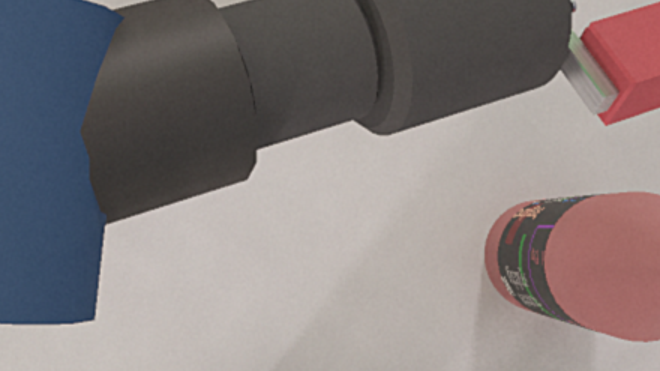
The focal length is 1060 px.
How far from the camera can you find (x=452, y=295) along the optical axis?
74.5cm

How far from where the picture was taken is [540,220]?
63.6 centimetres

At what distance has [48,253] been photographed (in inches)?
9.87

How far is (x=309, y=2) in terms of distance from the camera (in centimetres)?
29.6

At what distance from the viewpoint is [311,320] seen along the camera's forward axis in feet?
2.42

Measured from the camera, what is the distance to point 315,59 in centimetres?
29.0

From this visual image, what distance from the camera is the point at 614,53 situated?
0.32m
